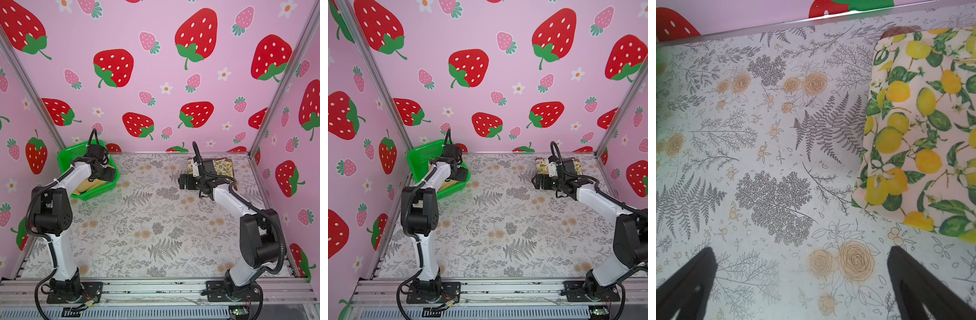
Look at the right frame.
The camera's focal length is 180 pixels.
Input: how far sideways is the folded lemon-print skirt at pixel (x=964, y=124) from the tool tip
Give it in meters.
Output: 0.150 m right
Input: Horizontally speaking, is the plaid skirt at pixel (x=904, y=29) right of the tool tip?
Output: yep
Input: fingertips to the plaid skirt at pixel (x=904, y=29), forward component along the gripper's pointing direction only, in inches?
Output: 8.0 in
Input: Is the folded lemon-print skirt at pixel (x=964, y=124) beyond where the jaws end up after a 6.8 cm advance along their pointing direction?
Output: yep
